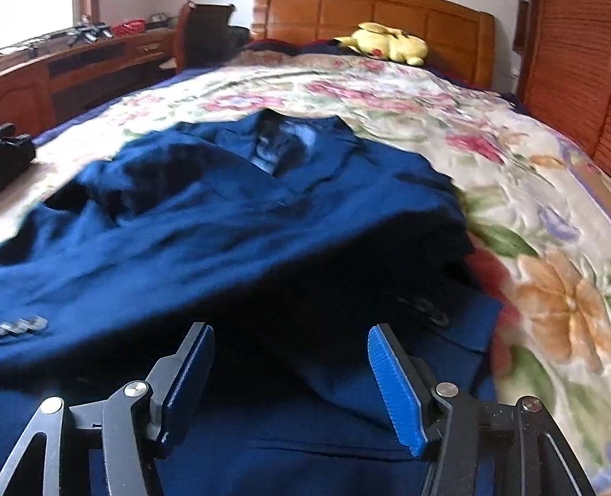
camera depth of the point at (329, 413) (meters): 0.13
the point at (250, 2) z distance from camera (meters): 1.46
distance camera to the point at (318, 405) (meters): 0.14
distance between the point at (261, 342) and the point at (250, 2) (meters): 2.09
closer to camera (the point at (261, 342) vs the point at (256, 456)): point at (256, 456)
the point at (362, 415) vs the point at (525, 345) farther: point at (525, 345)
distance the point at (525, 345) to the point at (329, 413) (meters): 0.16
